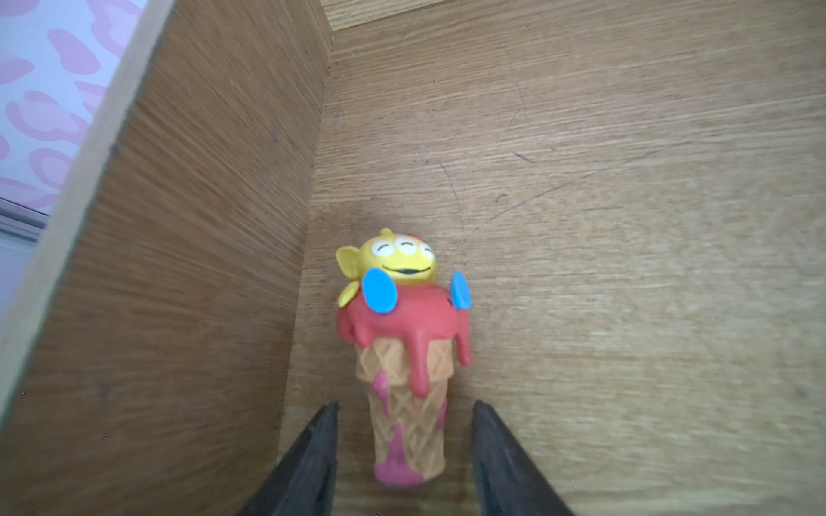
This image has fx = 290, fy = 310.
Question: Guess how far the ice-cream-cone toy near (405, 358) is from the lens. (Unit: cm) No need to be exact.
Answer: around 8 cm

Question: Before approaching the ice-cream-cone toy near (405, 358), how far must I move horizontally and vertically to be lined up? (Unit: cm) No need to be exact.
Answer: 0 cm right, 3 cm up

